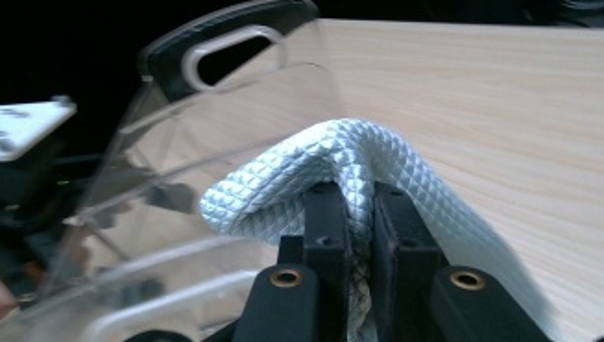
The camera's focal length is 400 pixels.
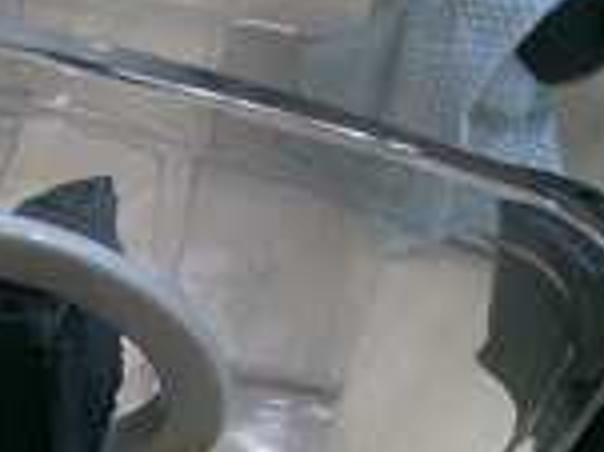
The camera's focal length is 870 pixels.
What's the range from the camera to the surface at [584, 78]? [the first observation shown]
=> 0.346 m
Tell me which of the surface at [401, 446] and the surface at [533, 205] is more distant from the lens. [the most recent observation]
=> the surface at [401, 446]
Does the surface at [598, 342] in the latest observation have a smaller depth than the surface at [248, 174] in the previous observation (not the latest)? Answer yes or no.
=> yes
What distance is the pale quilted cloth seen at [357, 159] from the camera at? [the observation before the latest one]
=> 0.095 m
